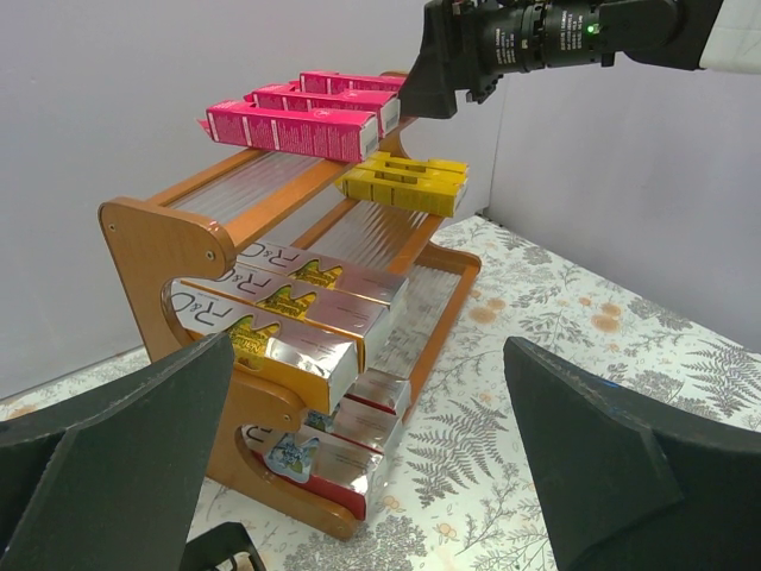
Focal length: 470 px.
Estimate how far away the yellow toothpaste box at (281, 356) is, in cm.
37.5
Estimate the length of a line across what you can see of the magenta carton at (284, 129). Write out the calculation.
Real size ≈ 16.3 cm
Opposite edges: (208, 123), (379, 138)
Apparent size = √((379 - 208)² + (138 - 123)²) = 172 px
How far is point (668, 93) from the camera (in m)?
0.66
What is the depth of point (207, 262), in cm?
29.8
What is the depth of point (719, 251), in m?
0.67
